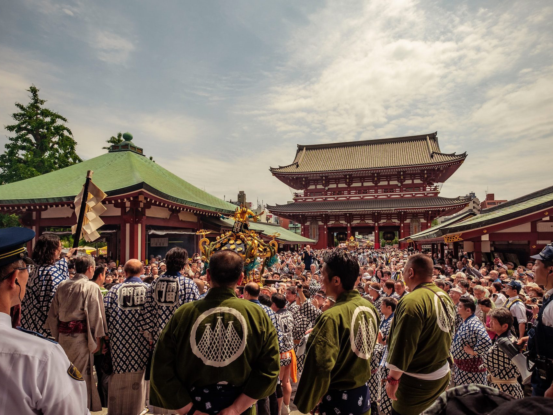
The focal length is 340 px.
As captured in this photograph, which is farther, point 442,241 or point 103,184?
point 442,241

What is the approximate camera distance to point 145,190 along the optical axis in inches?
440

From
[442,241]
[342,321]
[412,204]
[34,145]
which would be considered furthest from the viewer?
[412,204]

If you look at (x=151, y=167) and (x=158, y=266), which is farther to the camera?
(x=151, y=167)

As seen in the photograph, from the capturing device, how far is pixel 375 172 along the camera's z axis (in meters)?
30.7

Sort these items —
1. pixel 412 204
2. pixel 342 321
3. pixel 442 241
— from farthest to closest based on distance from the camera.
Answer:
pixel 412 204 → pixel 442 241 → pixel 342 321

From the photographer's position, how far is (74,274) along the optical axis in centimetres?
369

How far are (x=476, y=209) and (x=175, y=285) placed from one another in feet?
136

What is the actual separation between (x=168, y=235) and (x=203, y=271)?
5930 mm

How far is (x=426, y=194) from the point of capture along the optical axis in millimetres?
29633

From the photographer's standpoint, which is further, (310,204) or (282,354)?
(310,204)

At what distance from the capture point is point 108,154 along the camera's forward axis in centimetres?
1657

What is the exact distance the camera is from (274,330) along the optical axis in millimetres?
2326

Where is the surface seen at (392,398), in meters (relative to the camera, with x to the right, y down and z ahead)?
(0.96, 1.58, 2.81)

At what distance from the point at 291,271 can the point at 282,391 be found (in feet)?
26.1

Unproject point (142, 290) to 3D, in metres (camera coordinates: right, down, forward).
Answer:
(-1.54, 0.94, 3.82)

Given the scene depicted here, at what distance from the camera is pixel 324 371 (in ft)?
7.08

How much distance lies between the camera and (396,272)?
1017 centimetres

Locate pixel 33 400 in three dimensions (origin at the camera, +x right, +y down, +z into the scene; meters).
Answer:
(-0.87, 0.69, 1.19)

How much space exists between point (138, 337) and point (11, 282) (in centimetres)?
267

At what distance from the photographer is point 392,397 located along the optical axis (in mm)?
2757

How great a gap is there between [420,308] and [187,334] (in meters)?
1.77

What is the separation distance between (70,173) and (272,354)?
619 inches
